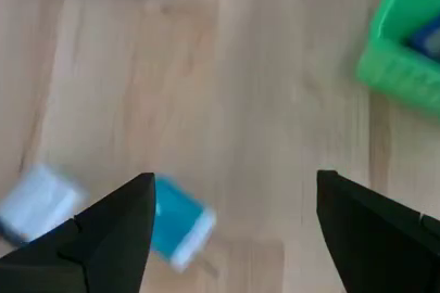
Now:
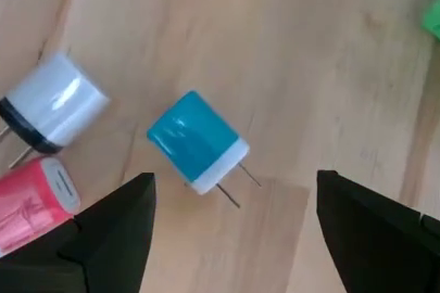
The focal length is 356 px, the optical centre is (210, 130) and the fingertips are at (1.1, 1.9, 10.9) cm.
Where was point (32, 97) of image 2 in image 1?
[17, 205]
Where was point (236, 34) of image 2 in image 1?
[193, 116]
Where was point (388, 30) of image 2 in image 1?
[327, 90]
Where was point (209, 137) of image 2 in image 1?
[178, 212]
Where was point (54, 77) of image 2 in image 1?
[35, 186]
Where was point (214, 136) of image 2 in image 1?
[182, 210]
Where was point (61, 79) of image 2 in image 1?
[41, 186]
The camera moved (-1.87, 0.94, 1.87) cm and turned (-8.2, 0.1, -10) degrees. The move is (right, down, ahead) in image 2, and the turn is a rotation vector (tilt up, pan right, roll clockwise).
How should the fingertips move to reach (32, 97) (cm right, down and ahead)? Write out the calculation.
Same point in image 1: (17, 205)
Lens distortion: small, but the parallax is too slight for a reliable depth
Depth ≈ 14.2 cm
Right of the camera = (x − centre x) × depth / focal length = (32 − 210) × 14.2 / 356 = -7.1 cm
Down from the camera = (y − centre y) × depth / focal length = (97 − 130) × 14.2 / 356 = -1.3 cm
From the fingertips = (right, down, depth) − fingertips = (-7.1, -1.3, 14.2) − (1.1, 1.9, 10.9) = (-8.2, -3.2, 3.3) cm
Would closing now pinch that exact spot? no
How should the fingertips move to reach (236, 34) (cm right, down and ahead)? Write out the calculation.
Same point in image 1: (193, 116)
Lens distortion: small
With the camera's turn undone = (193, 116) rotated by (8.2, -0.1, 10) degrees = (199, 62)
Shift in x = 199 − 236 = -37 px
Pixels from centre = 199 − 210 = -11 px
Depth = (focal length × move right − pixels from centre × move ahead) / shift = (356 × (-1.87) − (-11) × 1.87) / (-37) = (-665.72 − (-20.57)) / (-37) = -645.15 / (-37) = 17.4 cm
Right of the camera = (x − centre x) × depth / focal length = (236 − 210) × 17.4 / 356 = 1.3 cm
Down from the camera = (y − centre y) × depth / focal length = (34 − 130) × 17.4 / 356 = -4.7 cm
From the fingertips = (right, down, depth) − fingertips = (1.3, -4.7, 17.4) − (1.1, 1.9, 10.9) = (0.2, -6.6, 6.5) cm
Would closing now pinch that exact spot? no
